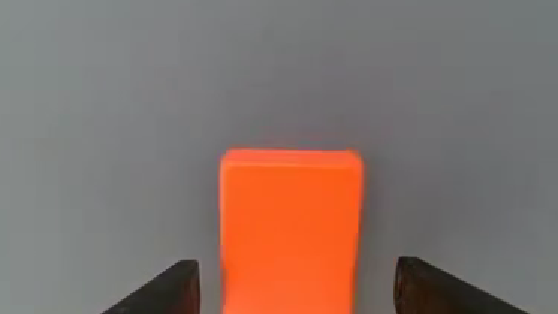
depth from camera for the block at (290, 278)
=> Depth: 11.0 cm.
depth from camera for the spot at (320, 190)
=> Depth: 10.5 cm.
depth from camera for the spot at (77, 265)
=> Depth: 12.5 cm.
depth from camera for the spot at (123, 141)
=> Depth: 11.6 cm.
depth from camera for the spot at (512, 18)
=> Depth: 10.5 cm.
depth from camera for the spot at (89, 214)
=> Depth: 12.2 cm.
